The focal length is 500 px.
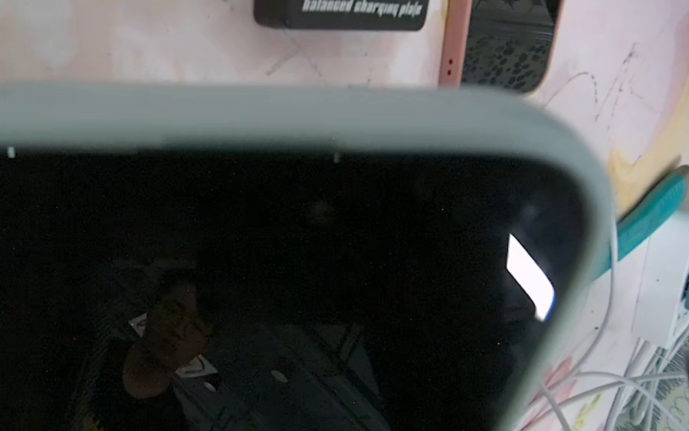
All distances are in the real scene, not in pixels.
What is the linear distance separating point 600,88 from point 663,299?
27.4 cm

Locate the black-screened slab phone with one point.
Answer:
(243, 270)

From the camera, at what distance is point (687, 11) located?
15.92 inches

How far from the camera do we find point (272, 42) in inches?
7.01

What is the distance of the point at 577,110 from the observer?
1.136 feet

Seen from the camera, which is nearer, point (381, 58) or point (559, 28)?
point (381, 58)

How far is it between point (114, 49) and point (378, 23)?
3.68 inches

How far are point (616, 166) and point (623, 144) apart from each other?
0.051 feet

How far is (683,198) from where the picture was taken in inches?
19.83

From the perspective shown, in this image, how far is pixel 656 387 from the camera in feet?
2.401

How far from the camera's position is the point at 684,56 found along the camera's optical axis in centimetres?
42.8

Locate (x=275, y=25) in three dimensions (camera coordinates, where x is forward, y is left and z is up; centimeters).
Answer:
(16.4, 2.4, 5.8)

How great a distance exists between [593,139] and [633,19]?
7.1 centimetres

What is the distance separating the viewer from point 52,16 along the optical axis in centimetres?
12.5

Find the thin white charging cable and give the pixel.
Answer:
(564, 419)

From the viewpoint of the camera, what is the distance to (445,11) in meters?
0.236

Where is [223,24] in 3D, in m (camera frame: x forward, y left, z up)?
(0.162, 0.041, 0.059)
